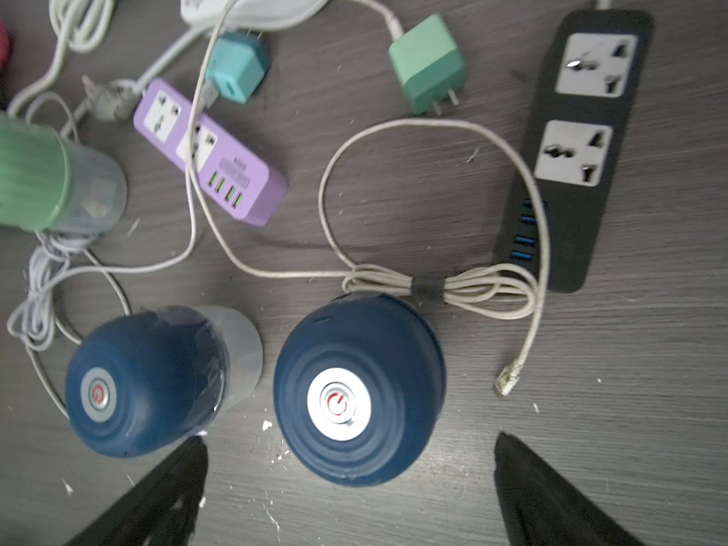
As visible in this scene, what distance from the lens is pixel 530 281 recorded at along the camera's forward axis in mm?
190

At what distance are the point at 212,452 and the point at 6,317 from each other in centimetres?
35.6

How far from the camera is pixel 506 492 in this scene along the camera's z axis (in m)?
0.091

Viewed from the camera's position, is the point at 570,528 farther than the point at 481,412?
No

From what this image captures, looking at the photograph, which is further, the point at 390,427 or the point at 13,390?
the point at 13,390

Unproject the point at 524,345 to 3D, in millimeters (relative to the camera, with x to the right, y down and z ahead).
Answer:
(102, 43, 198)

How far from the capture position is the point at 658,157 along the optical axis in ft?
0.653

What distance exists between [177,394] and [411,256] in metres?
0.181

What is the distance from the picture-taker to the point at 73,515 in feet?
1.124

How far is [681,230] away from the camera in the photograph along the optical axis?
195 millimetres

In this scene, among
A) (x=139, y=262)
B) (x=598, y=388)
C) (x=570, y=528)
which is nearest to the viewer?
(x=570, y=528)

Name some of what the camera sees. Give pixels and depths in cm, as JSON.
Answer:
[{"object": "black power strip", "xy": [573, 150], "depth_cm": 18.7}]

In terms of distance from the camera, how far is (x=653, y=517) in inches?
7.66

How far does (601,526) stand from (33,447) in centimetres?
57.3

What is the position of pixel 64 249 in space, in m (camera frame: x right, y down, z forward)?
(-0.327, -0.024, 0.324)

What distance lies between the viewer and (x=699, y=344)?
19.1 centimetres

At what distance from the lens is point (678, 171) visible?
0.196 meters

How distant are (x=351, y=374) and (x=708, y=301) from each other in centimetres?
22.2
